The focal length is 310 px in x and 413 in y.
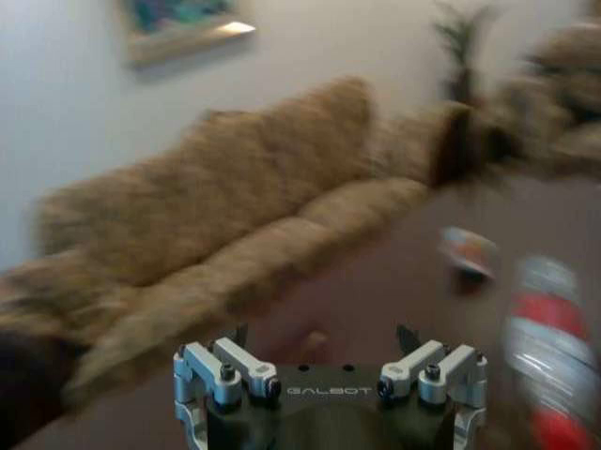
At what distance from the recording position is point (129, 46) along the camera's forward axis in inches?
58.06

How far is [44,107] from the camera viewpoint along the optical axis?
1.378m

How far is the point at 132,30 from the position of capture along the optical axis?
1.473m
